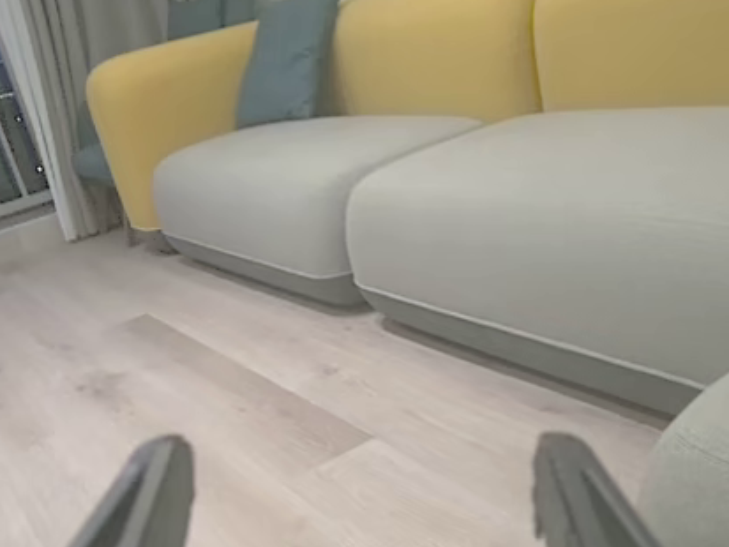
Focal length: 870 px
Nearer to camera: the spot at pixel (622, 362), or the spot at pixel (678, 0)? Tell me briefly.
the spot at pixel (622, 362)
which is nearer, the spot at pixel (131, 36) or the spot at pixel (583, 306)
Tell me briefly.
The spot at pixel (583, 306).
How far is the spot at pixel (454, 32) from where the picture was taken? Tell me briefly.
2.36 meters from the camera.
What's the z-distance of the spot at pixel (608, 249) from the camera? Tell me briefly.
Maybe 1.27 meters.
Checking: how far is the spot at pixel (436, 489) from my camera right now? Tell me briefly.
The spot at pixel (436, 489) sits about 1.31 meters away.
